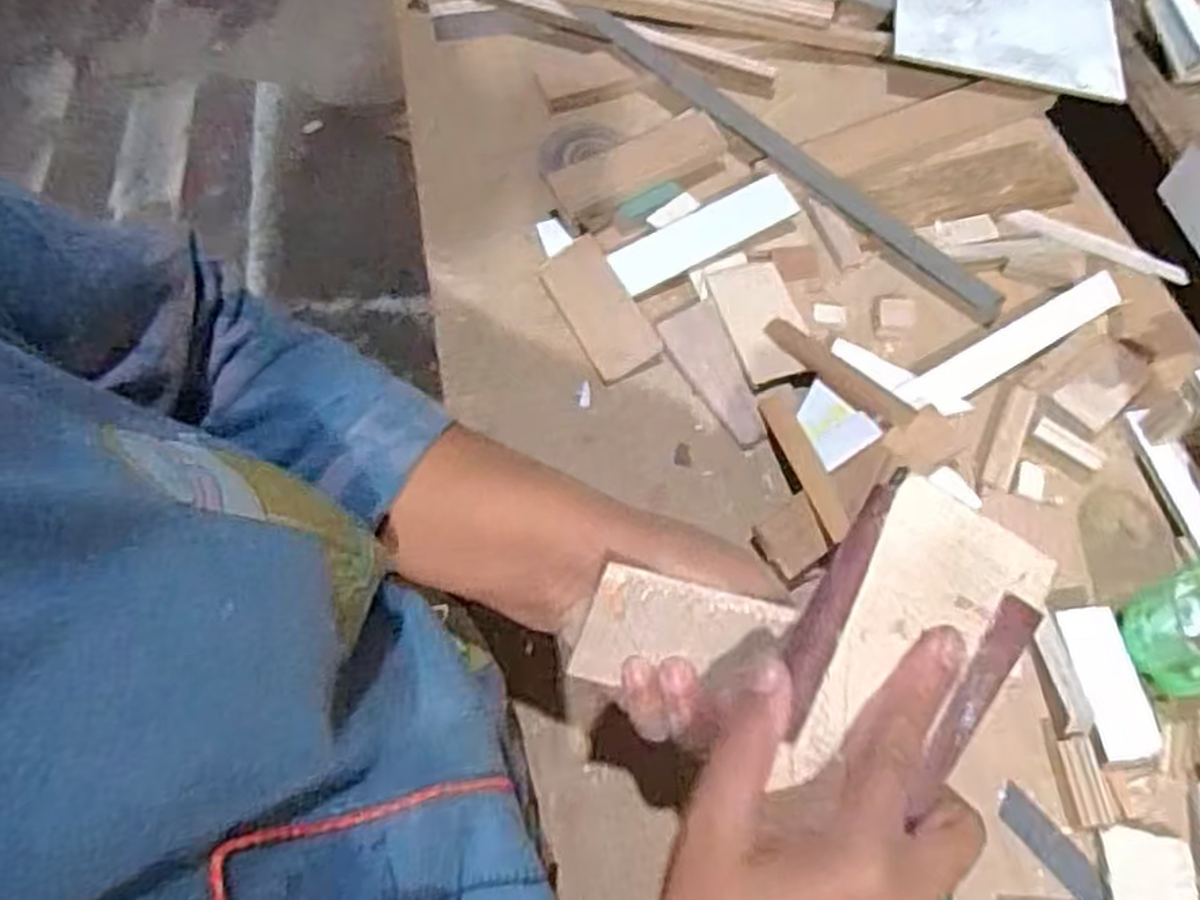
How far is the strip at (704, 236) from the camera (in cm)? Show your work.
Edges: (618, 279), (791, 192)
Real size: about 14.1 cm
Apparent size = sqrt((791 - 618)^2 + (279 - 192)^2) = 194 px
Focal length: about 890 px
Depth = focal length * real size / apparent size = 890 * 14.1 / 194 = 64.7 cm
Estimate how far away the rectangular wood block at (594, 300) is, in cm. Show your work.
Edges: (560, 252), (639, 372)
Real size: about 10.1 cm
Apparent size = sqrt((639 - 560)^2 + (372 - 252)^2) = 144 px
Depth = focal length * real size / apparent size = 890 * 10.1 / 144 = 62.4 cm
